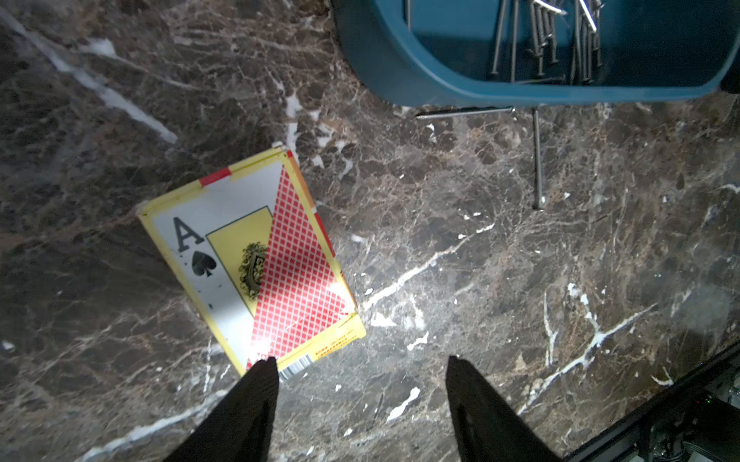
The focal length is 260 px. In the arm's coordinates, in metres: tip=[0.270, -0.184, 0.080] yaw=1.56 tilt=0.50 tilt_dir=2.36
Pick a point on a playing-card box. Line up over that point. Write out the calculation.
Playing-card box: at (237, 233)
Spot straight below the gripper: (332, 315)
Offset right in the picture ≈ -0.042 m
Offset up in the picture ≈ 0.045 m
Picture right, in the arm's axes = (cos(yaw), sin(yaw)) = (cos(1.56), sin(1.56)) = (0.011, 1.000)
Picture up, in the arm's axes = (-sin(yaw), cos(yaw)) = (-1.000, 0.011)
Move = offset right × picture right + offset up × picture up = -0.042 × (0.011, 1.000) + 0.045 × (-1.000, 0.011) = (-0.045, -0.042) m
New position = tip + move = (0.270, -0.184) + (-0.045, -0.042) = (0.225, -0.226) m
Length of the move = √((-0.045)² + (-0.042)²) = 0.062 m
Lined up to begin with (within 0.02 m)? 0.062 ≥ 0.02, so no
